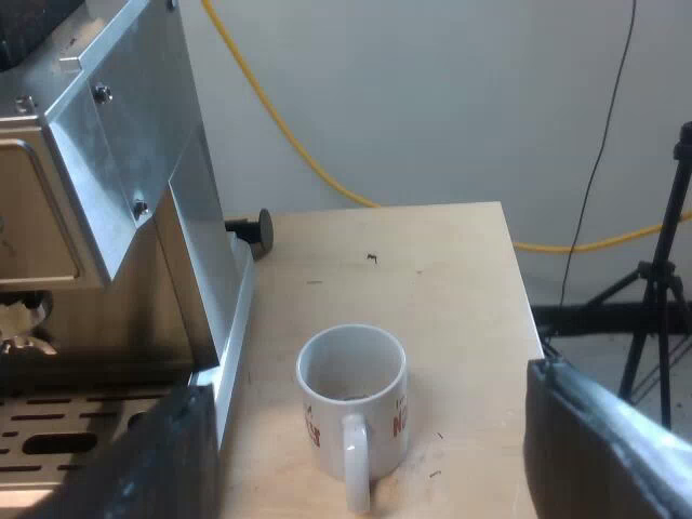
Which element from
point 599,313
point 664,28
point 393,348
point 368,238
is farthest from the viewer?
point 599,313

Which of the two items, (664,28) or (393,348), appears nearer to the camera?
(393,348)

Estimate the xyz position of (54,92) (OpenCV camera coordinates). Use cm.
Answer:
(-14.5, -8.6, 32.1)

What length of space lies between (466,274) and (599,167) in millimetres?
687

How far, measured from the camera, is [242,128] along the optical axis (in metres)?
1.25

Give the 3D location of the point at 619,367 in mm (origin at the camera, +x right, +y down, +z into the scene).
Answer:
(625, 227, 1579)

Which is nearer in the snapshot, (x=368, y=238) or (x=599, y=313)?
(x=368, y=238)

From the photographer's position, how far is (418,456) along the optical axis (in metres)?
0.53

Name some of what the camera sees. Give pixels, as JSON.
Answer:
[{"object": "white mug", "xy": [351, 395]}]

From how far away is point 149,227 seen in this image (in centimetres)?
47.6

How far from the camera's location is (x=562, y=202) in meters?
1.31

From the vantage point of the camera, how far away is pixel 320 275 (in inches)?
28.49

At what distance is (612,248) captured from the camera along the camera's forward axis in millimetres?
1412

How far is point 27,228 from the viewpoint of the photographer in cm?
33.4

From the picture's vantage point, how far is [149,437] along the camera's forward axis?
0.09 m

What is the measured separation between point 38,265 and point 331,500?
27.8cm

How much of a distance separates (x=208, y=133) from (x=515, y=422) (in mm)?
912

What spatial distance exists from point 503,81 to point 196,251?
0.83 m
